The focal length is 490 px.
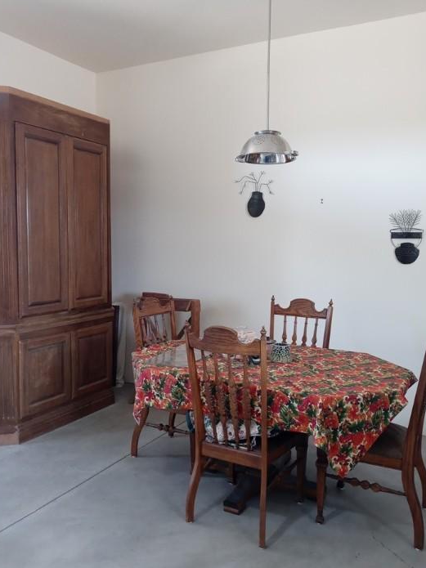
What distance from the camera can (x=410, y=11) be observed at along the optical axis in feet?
11.2

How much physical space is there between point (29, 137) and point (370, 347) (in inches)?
114

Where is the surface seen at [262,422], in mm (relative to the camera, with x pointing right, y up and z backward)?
(219, -617, -2178)

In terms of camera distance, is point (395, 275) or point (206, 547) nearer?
point (206, 547)

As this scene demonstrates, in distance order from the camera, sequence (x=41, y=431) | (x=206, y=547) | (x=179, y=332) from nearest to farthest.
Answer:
(x=206, y=547) → (x=41, y=431) → (x=179, y=332)

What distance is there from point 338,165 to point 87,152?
77.2 inches

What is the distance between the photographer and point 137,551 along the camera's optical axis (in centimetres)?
221

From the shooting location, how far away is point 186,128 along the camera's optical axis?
4381 millimetres

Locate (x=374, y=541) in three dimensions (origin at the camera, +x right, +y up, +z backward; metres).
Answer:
(0.76, -1.21, -2.30)

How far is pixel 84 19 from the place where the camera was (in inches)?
141

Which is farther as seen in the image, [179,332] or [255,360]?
[179,332]

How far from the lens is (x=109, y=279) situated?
4.16 meters

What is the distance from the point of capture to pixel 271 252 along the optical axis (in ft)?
13.3

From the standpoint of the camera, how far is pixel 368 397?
2.18 metres

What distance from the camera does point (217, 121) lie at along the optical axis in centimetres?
423

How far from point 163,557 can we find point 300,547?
626mm

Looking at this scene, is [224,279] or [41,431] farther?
[224,279]

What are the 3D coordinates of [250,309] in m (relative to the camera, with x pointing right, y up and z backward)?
(0.32, -0.22, -4.17)

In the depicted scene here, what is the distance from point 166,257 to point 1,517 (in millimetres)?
2607

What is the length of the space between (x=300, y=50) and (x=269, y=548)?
11.4 ft

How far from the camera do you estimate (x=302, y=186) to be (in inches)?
154

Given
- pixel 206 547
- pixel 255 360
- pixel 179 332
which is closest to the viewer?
pixel 206 547

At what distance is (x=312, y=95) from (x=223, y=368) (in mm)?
2439
